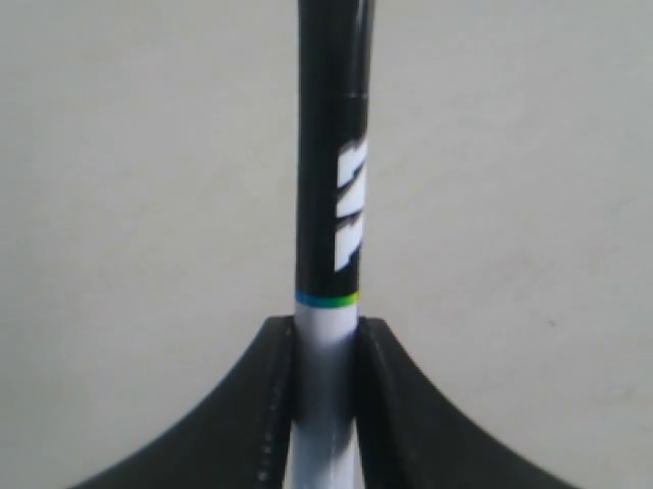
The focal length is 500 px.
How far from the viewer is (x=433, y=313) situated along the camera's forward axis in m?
0.22

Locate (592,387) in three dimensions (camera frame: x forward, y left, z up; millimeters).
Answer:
(230, -122, -75)

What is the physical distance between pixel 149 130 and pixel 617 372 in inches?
9.14

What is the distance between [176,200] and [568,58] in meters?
0.17

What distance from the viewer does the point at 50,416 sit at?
23.7 centimetres

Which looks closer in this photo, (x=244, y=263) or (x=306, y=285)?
(x=306, y=285)

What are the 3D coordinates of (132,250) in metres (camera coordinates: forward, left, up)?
(0.221, 0.084, -0.012)

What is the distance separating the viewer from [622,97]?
0.21 metres

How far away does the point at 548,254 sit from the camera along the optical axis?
8.58 inches

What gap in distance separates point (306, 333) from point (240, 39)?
14.6cm

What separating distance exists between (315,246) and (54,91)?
0.559ft

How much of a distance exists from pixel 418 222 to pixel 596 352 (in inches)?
3.96

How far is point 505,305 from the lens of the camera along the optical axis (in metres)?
0.22

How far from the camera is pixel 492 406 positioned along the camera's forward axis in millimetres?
233

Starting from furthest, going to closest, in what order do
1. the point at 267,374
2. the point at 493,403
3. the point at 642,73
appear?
the point at 493,403 → the point at 642,73 → the point at 267,374

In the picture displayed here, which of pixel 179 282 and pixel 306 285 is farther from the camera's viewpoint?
pixel 179 282

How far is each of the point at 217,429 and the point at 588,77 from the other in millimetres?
201

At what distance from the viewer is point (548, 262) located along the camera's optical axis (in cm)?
21.9

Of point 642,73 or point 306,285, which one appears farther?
point 642,73

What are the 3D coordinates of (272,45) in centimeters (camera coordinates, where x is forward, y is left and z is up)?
(20.5, 2.1, 7.2)

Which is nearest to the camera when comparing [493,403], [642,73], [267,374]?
[267,374]

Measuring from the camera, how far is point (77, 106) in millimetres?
211

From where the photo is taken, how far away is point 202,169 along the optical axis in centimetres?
21.3
